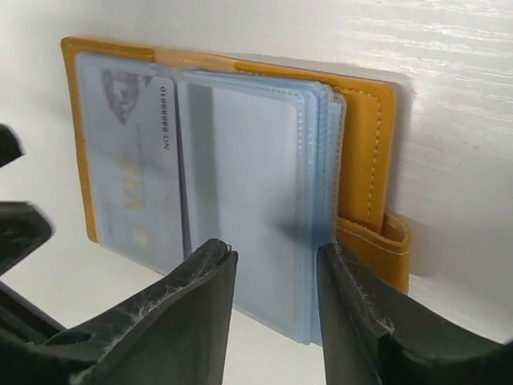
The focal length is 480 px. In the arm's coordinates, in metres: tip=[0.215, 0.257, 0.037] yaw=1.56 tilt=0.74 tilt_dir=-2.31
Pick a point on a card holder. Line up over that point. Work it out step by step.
Card holder: pixel (372, 231)
Where the gripper would land: (299, 233)
Offset right in the image ~ 0.023 m
Offset up in the image ~ 0.004 m
Image right, in the arm's axes = (cos(yaw), sin(yaw)) = (cos(1.56), sin(1.56)) = (0.011, 1.000)
Image up, in the arm's axes = (-sin(yaw), cos(yaw)) = (-1.000, 0.011)
Move = offset right * image right + offset up * image up = 0.023 * (0.011, 1.000) + 0.004 * (-1.000, 0.011) = (-0.004, 0.023) m
New position = tip + move = (0.215, 0.257) + (-0.004, 0.023) = (0.211, 0.280) m
Length of the move = sqrt((-0.004)**2 + 0.023**2) = 0.023 m
Lined up before moving (within 0.02 m)? 0.023 >= 0.02, so no
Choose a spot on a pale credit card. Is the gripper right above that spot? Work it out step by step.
Pale credit card: pixel (127, 95)
Where the gripper would land: (299, 233)
Offset right in the image ~ -0.083 m
Offset up in the image ~ 0.035 m
Image right, in the arm's axes = (cos(yaw), sin(yaw)) = (cos(1.56), sin(1.56)) = (0.011, 1.000)
Image up, in the arm's axes = (-sin(yaw), cos(yaw)) = (-1.000, 0.011)
Move = offset right * image right + offset up * image up = -0.083 * (0.011, 1.000) + 0.035 * (-1.000, 0.011) = (-0.036, -0.083) m
New position = tip + move = (0.215, 0.257) + (-0.036, -0.083) = (0.179, 0.174) m
Length of the move = sqrt((-0.036)**2 + (-0.083)**2) = 0.090 m
Lined up (within 0.02 m)? 0.090 >= 0.02, so no
